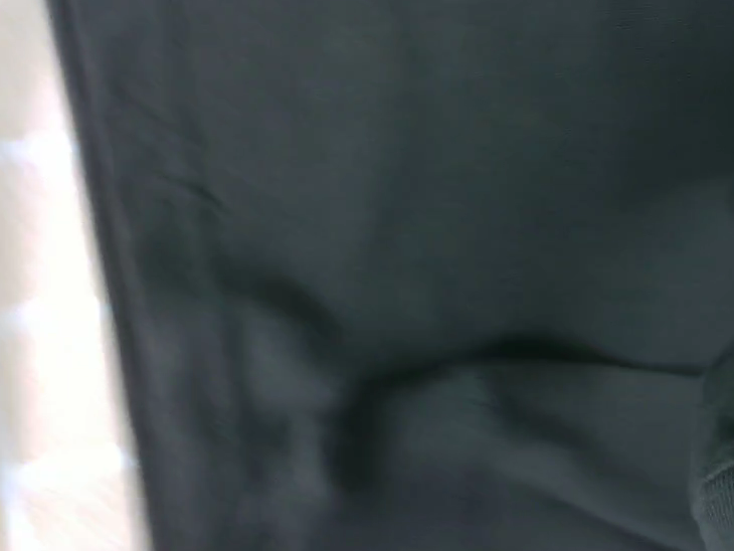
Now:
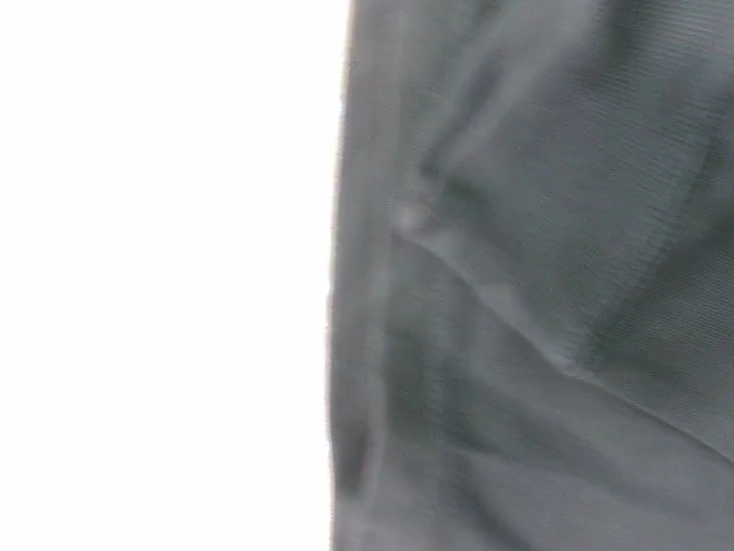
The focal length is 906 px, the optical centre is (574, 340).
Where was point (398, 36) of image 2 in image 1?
[190, 544]
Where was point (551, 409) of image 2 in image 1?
out of view
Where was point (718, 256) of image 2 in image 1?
out of view
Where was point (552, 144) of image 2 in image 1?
out of view
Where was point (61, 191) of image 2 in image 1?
out of view
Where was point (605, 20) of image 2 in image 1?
[354, 459]
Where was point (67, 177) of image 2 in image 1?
out of view
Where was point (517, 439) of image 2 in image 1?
out of view
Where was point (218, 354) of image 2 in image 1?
out of view
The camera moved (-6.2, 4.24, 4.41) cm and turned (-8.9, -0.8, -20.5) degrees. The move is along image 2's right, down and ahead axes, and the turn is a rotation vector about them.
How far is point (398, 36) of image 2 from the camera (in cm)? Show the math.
Same point in image 1: (190, 544)
Lens distortion: small
Corrected for the turn = (190, 544) rotated by (8.9, 0.8, 20.5) degrees = (187, 261)
Disparity in y = 261 − 36 = 225 px
Pixels from centre = 261 − 340 = -79 px
Depth = (focal length × move down − pixels from centre × move ahead) / disparity = (906 × 4.24 − (-79) × 4.41) / 225 = (3841.44 − (-348.39)) / 225 = 4189.83 / 225 = 18.6 cm
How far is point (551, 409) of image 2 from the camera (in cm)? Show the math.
Same point in image 1: out of view, so can't triangulate
Depth by eye ≈ 23.9 cm
